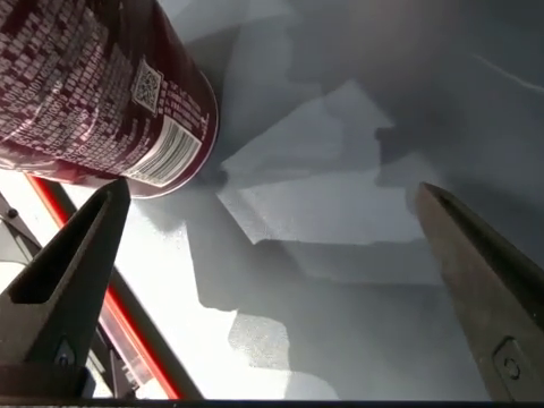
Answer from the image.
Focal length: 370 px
Operator: How far from the spot at pixel (158, 173) is the spot at pixel (348, 19)?
a: 11.4cm
b: 3.2cm
c: 6.0cm
d: 1.7cm
Robot: a: 11.4cm
Operator: I'd like the distance from the camera to the spot at pixel (158, 173).
a: 14.6cm
b: 7.3cm
Robot: a: 14.6cm
Operator: Is the spot at pixel (401, 59) further back in the scene than the spot at pixel (477, 273)?
a: No
b: Yes
Robot: b: Yes
Operator: Determine whether the spot at pixel (217, 239) is located at a distance greater than 6.9cm from the camera.
a: No
b: Yes
Robot: b: Yes
Operator: Where along the depth axis is the spot at pixel (353, 218), counting from the camera?
a: 16.5cm
b: 24.5cm
c: 36.3cm
Robot: a: 16.5cm
Operator: Let me know the depth of the spot at pixel (348, 19).
a: 17.5cm
b: 31.2cm
Robot: a: 17.5cm
Operator: Estimate depth: the spot at pixel (226, 381).
a: 24.1cm
b: 11.0cm
c: 16.3cm
d: 35.6cm
Robot: c: 16.3cm
